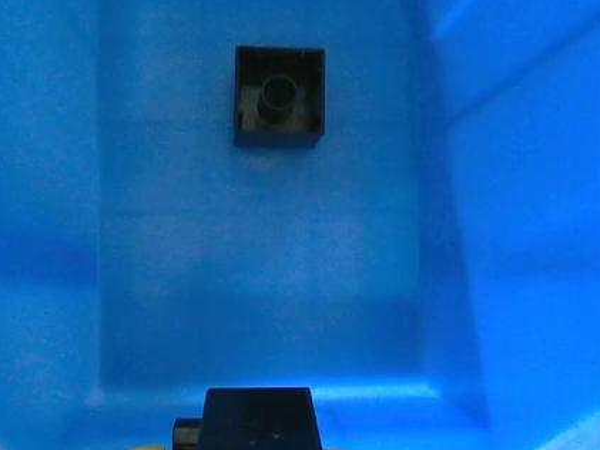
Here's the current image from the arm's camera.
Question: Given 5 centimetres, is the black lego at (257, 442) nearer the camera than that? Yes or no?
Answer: no

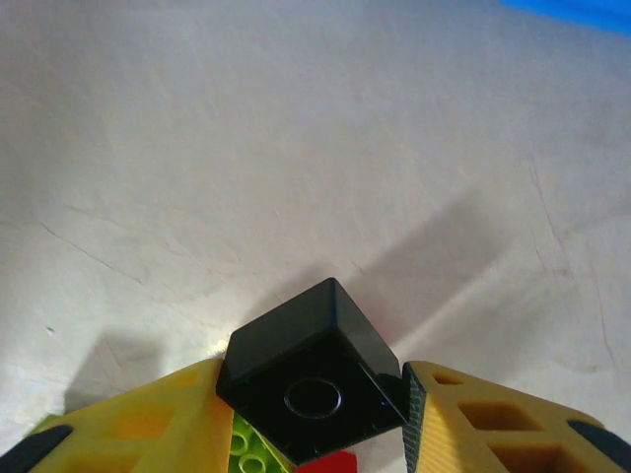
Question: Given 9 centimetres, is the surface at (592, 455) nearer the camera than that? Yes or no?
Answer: yes

